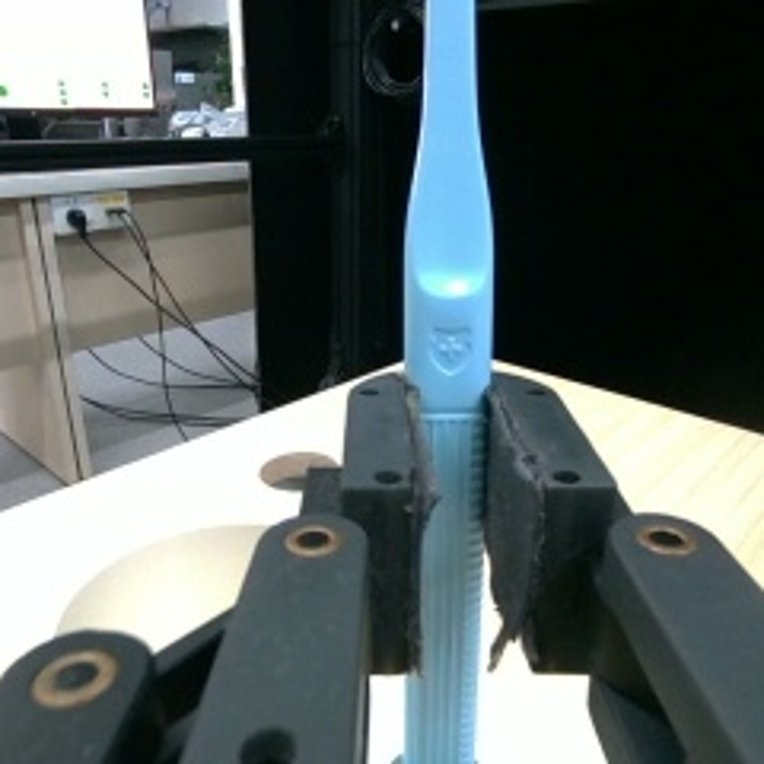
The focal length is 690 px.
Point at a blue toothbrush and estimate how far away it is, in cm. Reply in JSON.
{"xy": [450, 233], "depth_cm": 9.5}
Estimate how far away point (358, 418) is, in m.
0.092
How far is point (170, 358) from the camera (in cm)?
220.5
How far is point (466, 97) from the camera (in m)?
0.092
